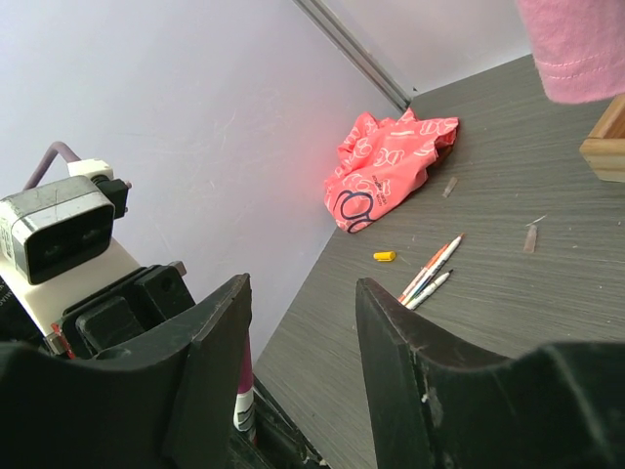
Pixel <145, 177> has a depth from the camera of 705 millimetres.
The distance separating pixel <145, 177> and pixel <531, 170> is roughly 625 millimetres.
The distance from the camera to pixel <531, 170> is 491 millimetres.
Of pixel <407, 20> and pixel <35, 92>, the shallower in depth is pixel <35, 92>.
Pixel <51, 106> appears at a camera distance of 629 millimetres.
The distance of pixel <51, 106> from pixel <35, 92> is about 28 millimetres.
Pixel <532, 196> and pixel <251, 182> sit about 516 millimetres from each other.
The camera is separated from pixel <251, 182> by 795 millimetres.
